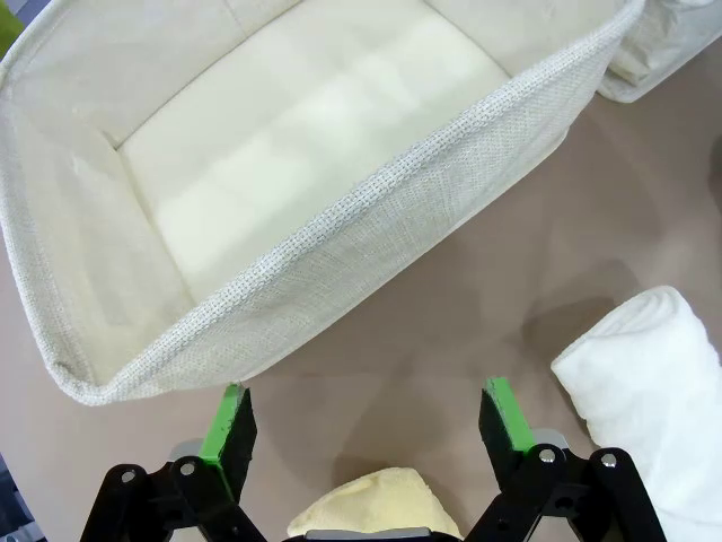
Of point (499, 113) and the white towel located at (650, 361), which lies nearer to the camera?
Point (499, 113)
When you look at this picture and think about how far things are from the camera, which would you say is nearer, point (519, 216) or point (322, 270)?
Point (322, 270)
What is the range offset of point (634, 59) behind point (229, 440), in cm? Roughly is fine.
~8 cm
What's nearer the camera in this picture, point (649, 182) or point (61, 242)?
Point (61, 242)
